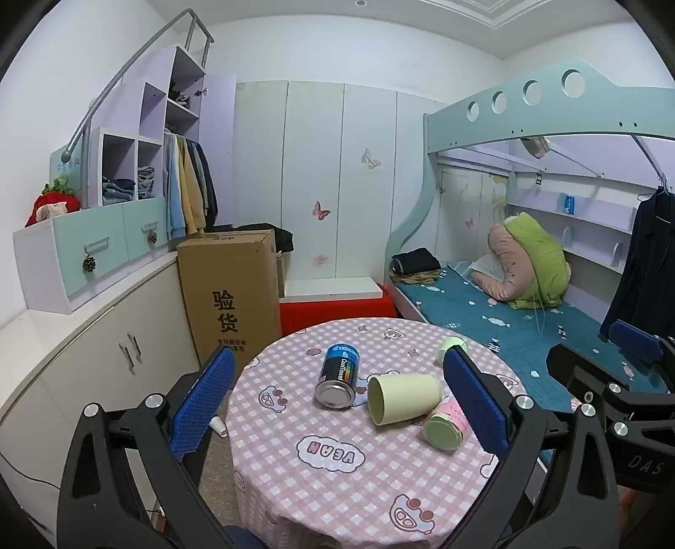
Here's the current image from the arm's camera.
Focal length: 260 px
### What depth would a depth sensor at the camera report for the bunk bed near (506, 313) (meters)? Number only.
1.297

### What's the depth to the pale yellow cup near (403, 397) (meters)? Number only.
0.336

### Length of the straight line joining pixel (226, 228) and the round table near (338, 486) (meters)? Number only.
1.699

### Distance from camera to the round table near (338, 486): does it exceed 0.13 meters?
yep

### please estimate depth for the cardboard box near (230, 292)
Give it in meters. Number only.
1.129

